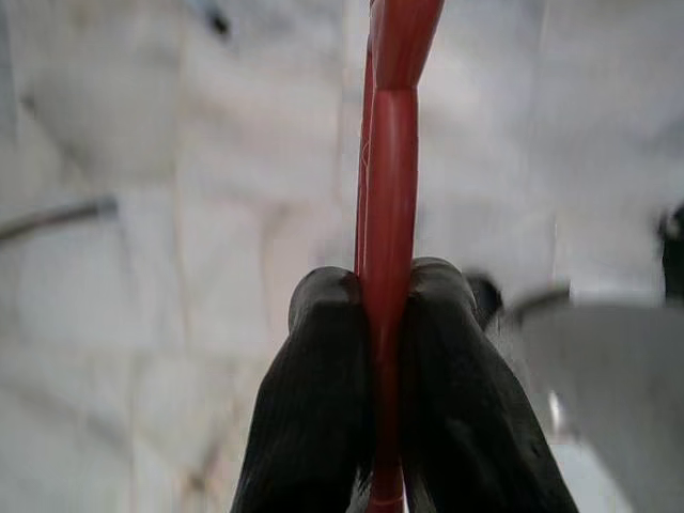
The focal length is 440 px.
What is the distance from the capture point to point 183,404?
2.281 feet

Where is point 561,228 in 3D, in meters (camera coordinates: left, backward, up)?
(-0.291, -0.574, 0.039)

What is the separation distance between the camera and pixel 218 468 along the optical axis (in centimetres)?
67.8

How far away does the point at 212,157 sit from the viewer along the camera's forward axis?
2.201 ft

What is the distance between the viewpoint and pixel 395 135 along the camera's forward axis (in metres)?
0.072

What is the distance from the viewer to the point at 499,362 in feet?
0.209

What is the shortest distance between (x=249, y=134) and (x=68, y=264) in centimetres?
42.9

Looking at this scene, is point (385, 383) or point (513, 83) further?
point (513, 83)

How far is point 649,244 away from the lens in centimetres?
55.5

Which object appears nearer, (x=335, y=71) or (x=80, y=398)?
(x=335, y=71)

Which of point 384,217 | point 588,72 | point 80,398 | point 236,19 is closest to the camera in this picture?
point 384,217

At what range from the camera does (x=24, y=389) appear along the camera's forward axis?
2.709 feet

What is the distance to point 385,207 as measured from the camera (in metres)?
0.074

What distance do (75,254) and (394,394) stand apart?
2.812 ft

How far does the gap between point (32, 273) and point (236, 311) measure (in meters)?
0.452

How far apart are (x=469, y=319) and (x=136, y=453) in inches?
33.02

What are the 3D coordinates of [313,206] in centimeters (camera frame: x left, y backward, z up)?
(4.6, -63.7, 7.5)

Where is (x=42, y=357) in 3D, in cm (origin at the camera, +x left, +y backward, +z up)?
(57.3, -81.2, -18.9)

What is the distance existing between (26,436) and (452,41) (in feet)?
3.371

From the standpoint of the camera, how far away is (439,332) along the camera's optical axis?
65mm

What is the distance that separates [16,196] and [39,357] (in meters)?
0.312

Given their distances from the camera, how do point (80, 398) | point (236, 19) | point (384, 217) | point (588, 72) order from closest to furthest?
point (384, 217)
point (588, 72)
point (236, 19)
point (80, 398)

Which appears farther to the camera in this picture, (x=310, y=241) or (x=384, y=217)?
(x=310, y=241)
